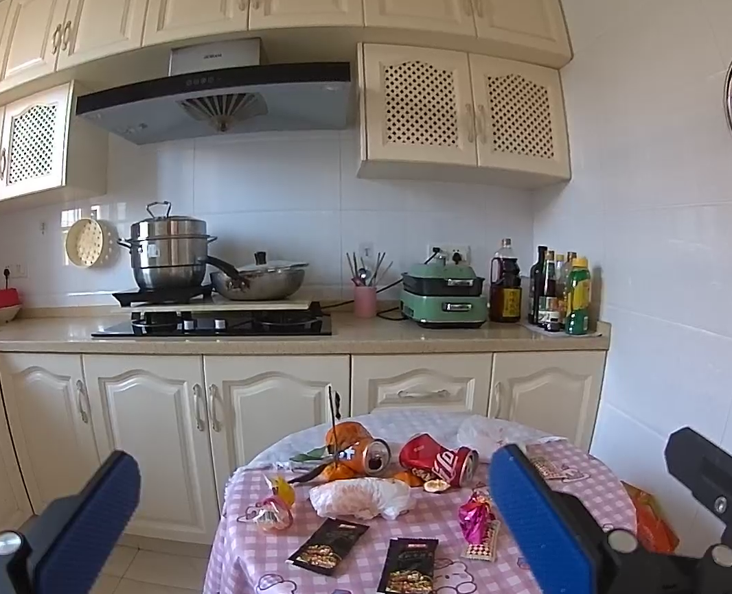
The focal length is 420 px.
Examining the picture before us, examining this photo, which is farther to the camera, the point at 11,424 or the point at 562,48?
the point at 562,48

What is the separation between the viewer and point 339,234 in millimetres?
1668

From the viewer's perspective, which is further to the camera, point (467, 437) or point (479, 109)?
point (479, 109)

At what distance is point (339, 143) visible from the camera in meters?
1.653

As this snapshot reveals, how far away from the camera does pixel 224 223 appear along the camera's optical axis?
162.8 centimetres

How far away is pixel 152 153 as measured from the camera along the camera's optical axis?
1581mm

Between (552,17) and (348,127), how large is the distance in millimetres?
961

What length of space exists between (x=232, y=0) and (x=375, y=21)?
1.605ft

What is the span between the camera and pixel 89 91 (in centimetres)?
129.9

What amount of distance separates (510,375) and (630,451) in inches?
18.17

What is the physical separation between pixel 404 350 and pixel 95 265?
4.615ft

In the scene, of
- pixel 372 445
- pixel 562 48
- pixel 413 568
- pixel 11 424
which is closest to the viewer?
pixel 413 568

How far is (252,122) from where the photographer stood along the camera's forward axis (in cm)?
150.3

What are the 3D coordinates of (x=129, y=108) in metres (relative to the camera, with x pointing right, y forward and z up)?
(-0.748, 1.130, 0.642)

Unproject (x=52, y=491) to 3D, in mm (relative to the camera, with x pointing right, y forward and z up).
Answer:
(-1132, 1104, -700)

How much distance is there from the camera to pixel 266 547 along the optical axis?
1.305 feet

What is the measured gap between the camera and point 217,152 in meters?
1.608

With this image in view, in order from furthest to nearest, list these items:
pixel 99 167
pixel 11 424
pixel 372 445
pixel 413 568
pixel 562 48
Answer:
pixel 99 167 > pixel 562 48 > pixel 11 424 > pixel 372 445 > pixel 413 568

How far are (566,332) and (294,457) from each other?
3.308 feet

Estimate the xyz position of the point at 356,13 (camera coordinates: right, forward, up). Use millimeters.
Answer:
(-2, 1173, 944)

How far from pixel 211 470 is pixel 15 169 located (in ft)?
4.723

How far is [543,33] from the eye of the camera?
1.230 meters

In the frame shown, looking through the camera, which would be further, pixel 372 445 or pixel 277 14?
pixel 277 14
